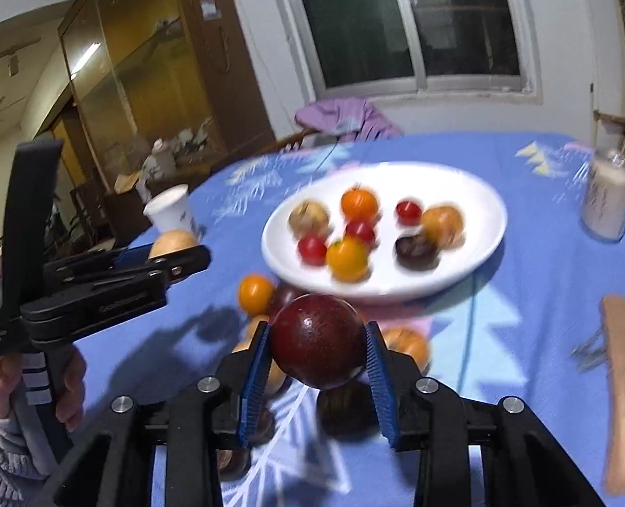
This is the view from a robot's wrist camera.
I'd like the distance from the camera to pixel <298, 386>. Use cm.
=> 20.3 centimeters
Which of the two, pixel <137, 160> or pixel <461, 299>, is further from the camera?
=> pixel <137, 160>
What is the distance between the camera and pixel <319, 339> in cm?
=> 10.8 centimeters
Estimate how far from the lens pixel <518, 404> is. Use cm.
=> 6.0 centimeters
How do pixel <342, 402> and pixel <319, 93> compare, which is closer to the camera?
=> pixel <342, 402>
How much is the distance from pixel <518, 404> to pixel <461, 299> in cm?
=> 17.8 centimeters
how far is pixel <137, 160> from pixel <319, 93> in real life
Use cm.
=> 117.8 centimeters
